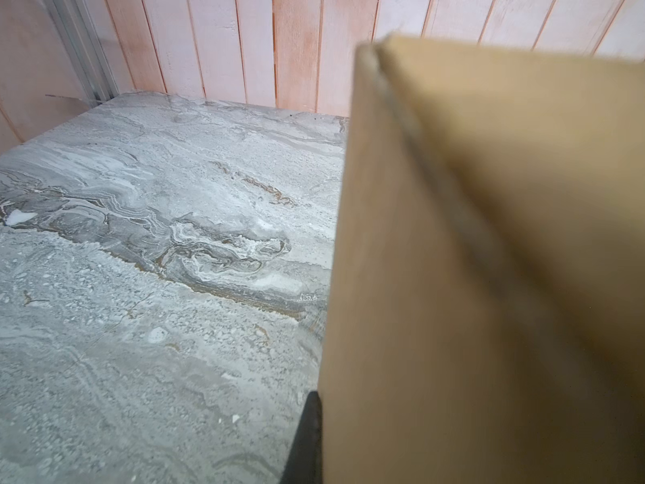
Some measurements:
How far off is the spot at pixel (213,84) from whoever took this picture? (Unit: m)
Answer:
roughly 0.446 metres
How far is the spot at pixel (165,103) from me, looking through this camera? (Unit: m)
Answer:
roughly 0.424 metres
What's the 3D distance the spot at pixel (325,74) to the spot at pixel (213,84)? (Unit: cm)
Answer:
roughly 18.3 centimetres
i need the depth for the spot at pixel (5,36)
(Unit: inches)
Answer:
roughly 13.7 inches
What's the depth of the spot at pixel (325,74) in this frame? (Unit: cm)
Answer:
roughly 41.4 centimetres
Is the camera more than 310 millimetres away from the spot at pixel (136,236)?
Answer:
no
